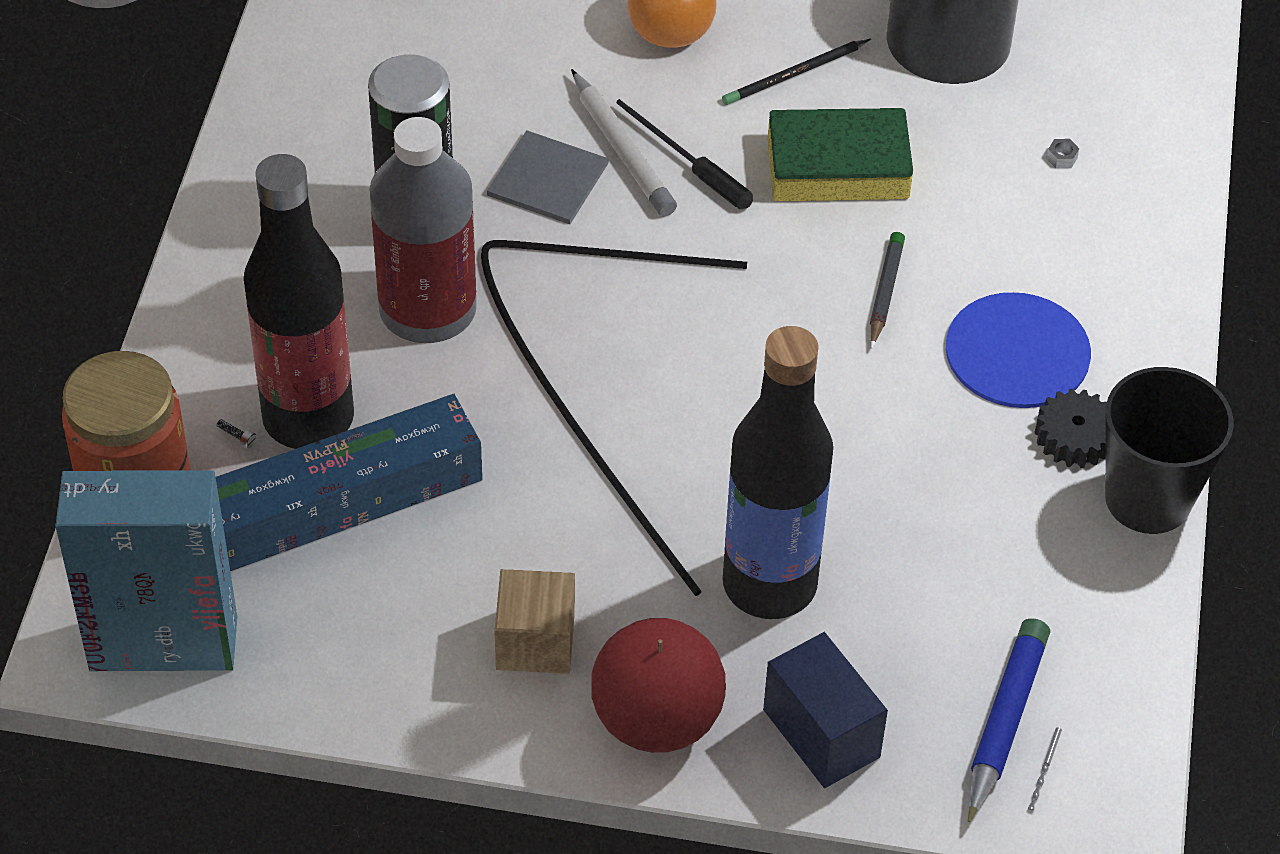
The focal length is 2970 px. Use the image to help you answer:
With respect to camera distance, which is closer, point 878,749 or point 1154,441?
point 878,749

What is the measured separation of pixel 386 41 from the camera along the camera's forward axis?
2.148 m

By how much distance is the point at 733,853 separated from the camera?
257.7 centimetres

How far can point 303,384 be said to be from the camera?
73.46 inches

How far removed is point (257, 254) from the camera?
180.2 cm

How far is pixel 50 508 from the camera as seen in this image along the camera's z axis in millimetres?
2790

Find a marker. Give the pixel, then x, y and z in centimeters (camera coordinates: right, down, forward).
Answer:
(1007, 710), at (22.1, 17.1, 178.5)

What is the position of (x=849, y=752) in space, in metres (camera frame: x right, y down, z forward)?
(0.124, 0.192, 1.754)

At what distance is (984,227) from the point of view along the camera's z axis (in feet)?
6.721

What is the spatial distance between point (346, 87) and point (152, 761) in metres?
0.769

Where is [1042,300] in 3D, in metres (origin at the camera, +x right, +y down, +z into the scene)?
(0.272, -0.085, 2.004)

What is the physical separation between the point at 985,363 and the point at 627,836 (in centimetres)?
77.2

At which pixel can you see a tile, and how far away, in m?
(548, 177), 2.063 m

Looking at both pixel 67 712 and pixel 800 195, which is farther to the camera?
pixel 800 195

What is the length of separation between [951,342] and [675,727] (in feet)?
1.260

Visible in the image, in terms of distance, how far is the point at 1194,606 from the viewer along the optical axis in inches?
73.11

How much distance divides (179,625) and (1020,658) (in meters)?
0.509

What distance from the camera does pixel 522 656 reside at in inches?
70.99

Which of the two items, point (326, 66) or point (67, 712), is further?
point (326, 66)
